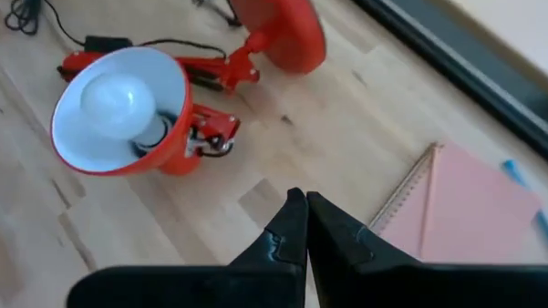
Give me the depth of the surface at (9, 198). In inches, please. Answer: 14.0 inches
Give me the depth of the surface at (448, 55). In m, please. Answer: 0.389 metres
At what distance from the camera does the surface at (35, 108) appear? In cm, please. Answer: 39.0 centimetres
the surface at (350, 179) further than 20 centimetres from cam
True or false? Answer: true
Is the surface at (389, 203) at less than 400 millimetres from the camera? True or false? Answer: true
